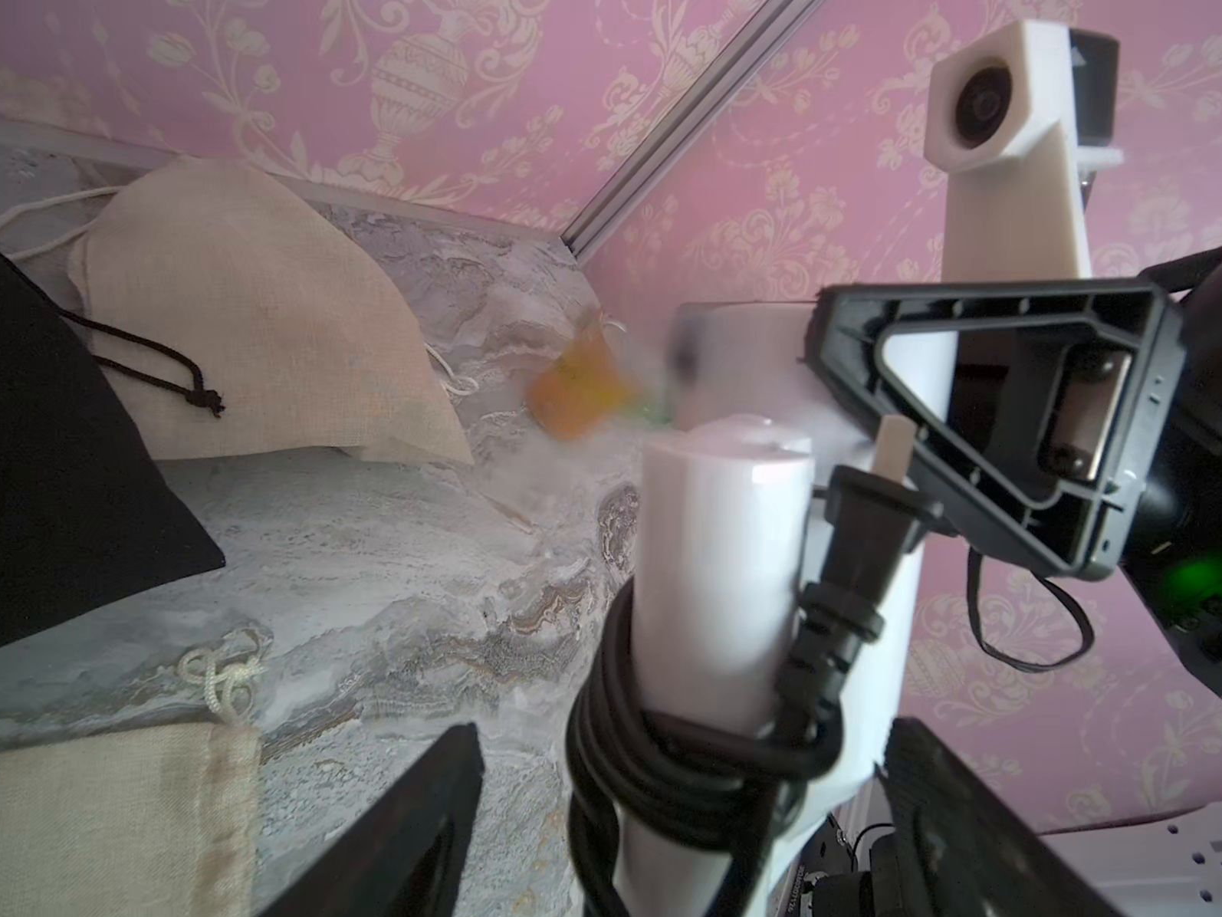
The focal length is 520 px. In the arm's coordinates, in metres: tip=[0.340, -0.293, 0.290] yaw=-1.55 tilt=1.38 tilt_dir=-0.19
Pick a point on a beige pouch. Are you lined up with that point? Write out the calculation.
Beige pouch: at (209, 263)
Spot straight below the gripper: (220, 916)
Offset right in the image: about -0.167 m
Offset up in the image: about 0.247 m
Image right, in the arm's axes = (cos(yaw), sin(yaw)) = (cos(-1.55), sin(-1.55)) = (0.021, -1.000)
Image up, in the arm's axes = (-sin(yaw), cos(yaw)) = (1.000, 0.021)
Move = offset right * image right + offset up * image up = -0.167 * (0.021, -1.000) + 0.247 * (1.000, 0.021) = (0.243, 0.172) m
Goal = tip + move = (0.340, -0.293) + (0.243, 0.172) = (0.583, -0.121) m
Distance to move = sqrt(0.243^2 + 0.172^2) = 0.298 m
Lined up (within 0.02 m)? 0.298 >= 0.02, so no
